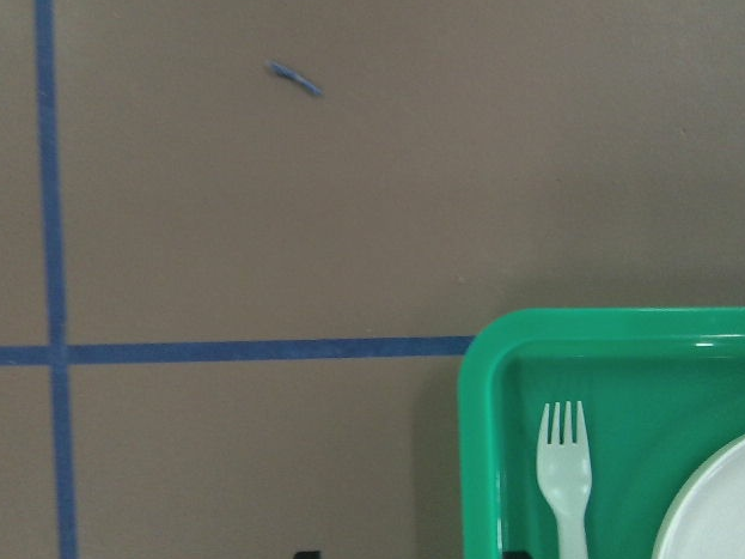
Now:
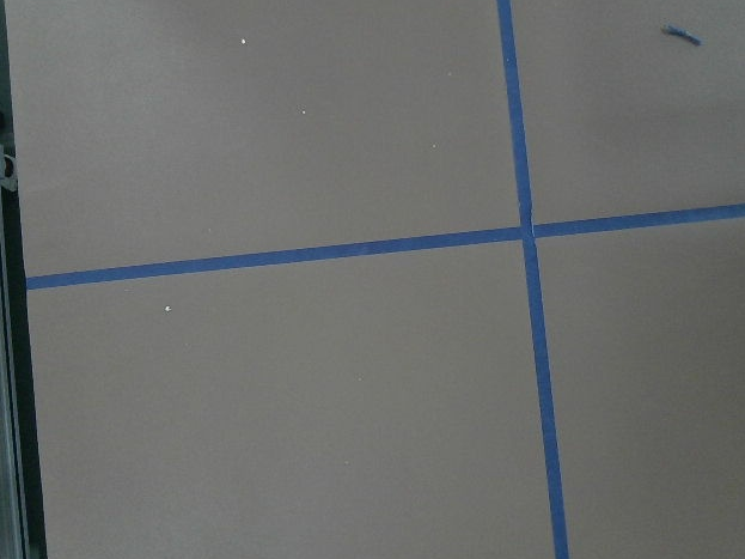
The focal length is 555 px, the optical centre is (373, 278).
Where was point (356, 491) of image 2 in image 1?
out of view
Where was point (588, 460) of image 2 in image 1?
out of view
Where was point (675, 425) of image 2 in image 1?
out of view
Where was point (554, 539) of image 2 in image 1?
out of view
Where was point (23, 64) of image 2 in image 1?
out of view
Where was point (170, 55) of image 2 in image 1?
out of view
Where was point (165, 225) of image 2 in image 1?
out of view
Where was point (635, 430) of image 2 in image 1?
out of view
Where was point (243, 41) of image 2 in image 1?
out of view
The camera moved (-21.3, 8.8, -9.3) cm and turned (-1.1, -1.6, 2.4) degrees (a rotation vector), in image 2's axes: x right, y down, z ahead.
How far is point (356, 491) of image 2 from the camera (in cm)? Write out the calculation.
Same point in image 1: out of view, so can't triangulate
Depth: about 42.1 cm
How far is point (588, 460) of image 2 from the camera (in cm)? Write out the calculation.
Same point in image 1: out of view, so can't triangulate
Depth: about 40.8 cm
